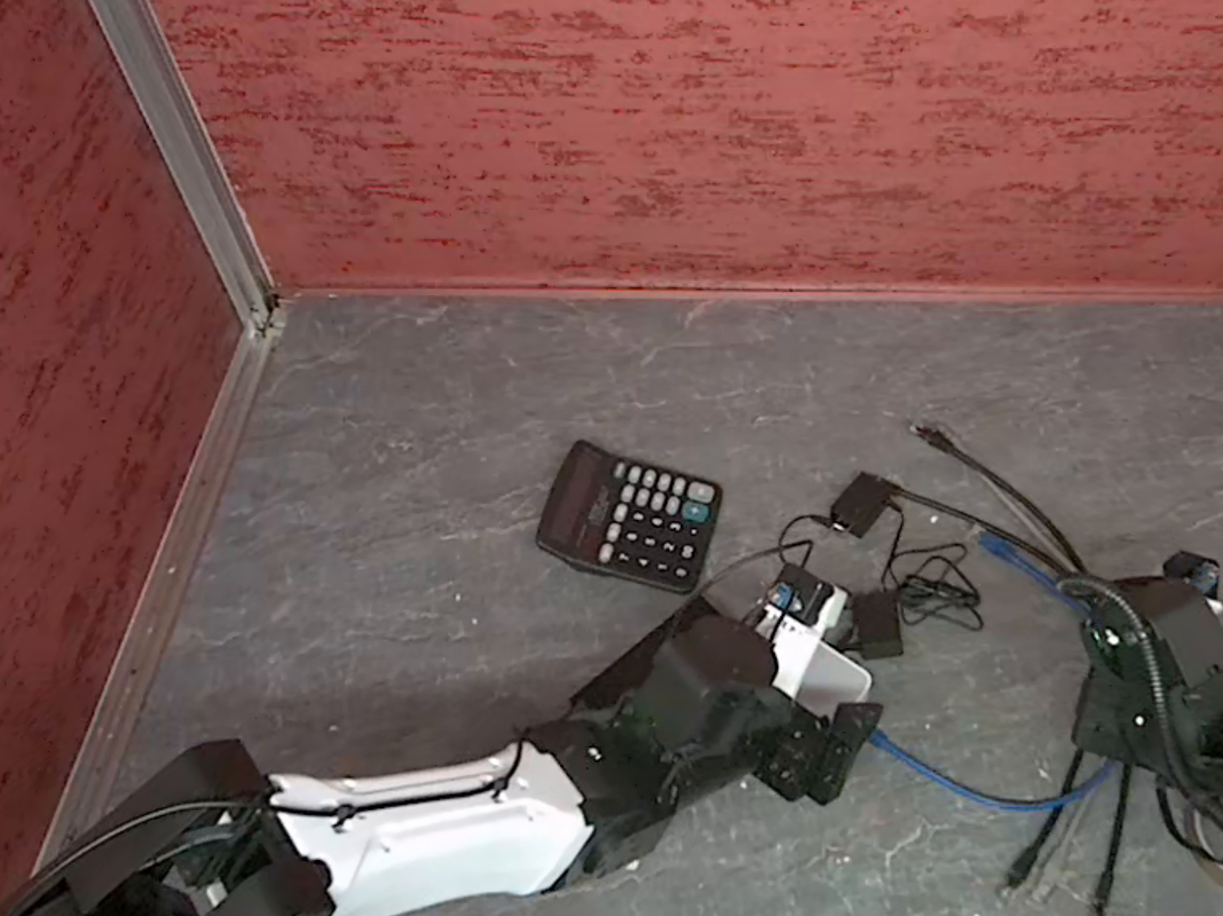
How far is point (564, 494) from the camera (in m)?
1.037
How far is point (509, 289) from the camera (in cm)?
126.2
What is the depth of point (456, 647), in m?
0.979
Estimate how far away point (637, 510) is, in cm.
104.0
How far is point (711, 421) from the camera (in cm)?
113.8
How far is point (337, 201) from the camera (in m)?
1.177
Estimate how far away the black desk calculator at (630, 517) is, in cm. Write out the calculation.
Real size ~ 11.7 cm
Edges: (611, 577), (648, 457)
Apparent size = sqrt((648 - 611)**2 + (577 - 457)**2) = 126 px
Focal length ~ 1160 px
Depth = focal length * real size / apparent size = 1160 * 11.7 / 126 = 107.7 cm
